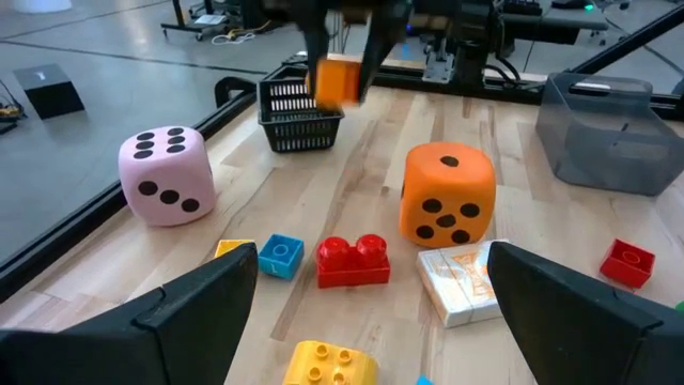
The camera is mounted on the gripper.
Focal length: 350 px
The hand-frame displacement from the fingertips to the yellow brick at 326,364 is 0.9 in left, 5.1 in down and 3.2 in forward.
The black basket at 300,126 lies roughly 14.5 in from the fingertips.
The straight-line distance between the gripper tips and the small blue brick at 281,255 is 8.3 in.
In the pointing direction, the distance still to close between the jaws and the pink die at 165,169 is 8.5 in.
Lining my fingers up with the pink die at 165,169 takes a sideways move of 7.1 in left.
